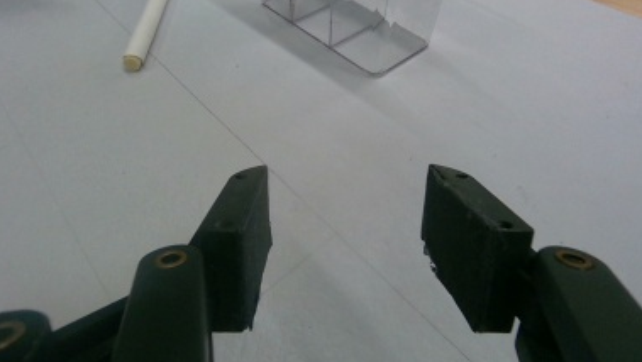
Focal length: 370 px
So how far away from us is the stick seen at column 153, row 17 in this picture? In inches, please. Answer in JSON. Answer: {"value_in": 10.2}
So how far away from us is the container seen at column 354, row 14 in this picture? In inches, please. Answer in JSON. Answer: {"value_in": 8.5}
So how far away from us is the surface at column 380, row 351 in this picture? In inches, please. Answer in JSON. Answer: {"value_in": 5.7}
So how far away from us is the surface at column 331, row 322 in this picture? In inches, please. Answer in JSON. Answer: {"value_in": 5.9}
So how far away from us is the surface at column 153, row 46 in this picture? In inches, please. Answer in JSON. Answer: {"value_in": 10.0}
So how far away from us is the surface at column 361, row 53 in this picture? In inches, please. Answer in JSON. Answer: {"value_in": 9.3}
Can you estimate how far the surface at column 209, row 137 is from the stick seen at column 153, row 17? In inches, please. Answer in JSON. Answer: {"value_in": 4.8}
